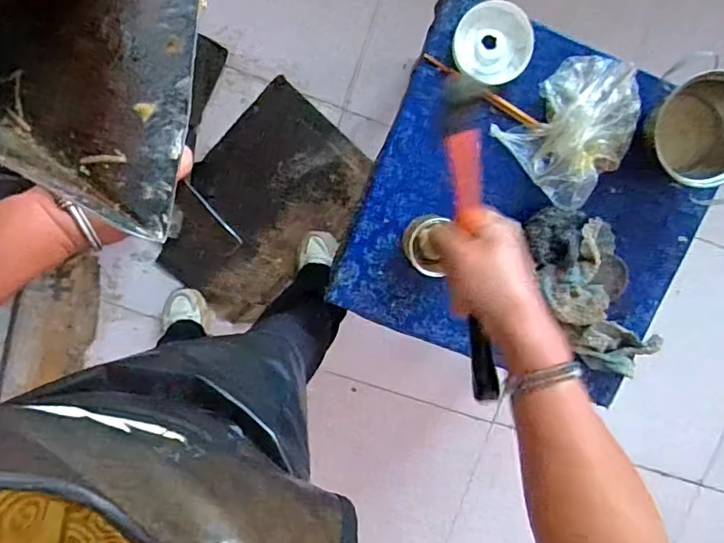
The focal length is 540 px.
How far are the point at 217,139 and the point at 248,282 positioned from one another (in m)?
0.34

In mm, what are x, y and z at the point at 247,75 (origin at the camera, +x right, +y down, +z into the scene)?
(-256, -437, 1203)

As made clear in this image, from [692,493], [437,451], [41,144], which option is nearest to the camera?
[41,144]

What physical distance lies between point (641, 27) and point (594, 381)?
0.92 meters

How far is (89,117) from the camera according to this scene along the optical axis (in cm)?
29.0

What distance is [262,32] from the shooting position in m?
1.20

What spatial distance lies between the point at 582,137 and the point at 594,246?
182 mm

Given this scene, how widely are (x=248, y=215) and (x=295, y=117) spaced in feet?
0.80

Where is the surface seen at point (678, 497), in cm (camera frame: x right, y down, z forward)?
(85.7, 61.1, 146.1)

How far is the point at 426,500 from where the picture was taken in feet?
4.64

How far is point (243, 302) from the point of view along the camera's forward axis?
1.25 metres

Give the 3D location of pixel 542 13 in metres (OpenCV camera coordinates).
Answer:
(0.471, -0.674, 1.398)

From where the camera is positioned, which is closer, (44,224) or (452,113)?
(44,224)

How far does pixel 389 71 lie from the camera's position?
3.880 feet

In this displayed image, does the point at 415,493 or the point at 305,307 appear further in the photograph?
the point at 415,493

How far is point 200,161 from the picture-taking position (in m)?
1.21

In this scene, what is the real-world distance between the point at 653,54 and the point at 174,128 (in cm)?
139.3

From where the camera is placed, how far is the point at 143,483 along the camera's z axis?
0.793 ft

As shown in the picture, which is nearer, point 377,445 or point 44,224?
point 44,224

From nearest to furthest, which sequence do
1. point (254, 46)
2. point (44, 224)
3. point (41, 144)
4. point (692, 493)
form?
1. point (41, 144)
2. point (44, 224)
3. point (254, 46)
4. point (692, 493)

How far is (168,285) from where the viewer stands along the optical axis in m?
1.25

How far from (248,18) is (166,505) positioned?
3.855 ft

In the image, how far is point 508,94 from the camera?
2.664ft
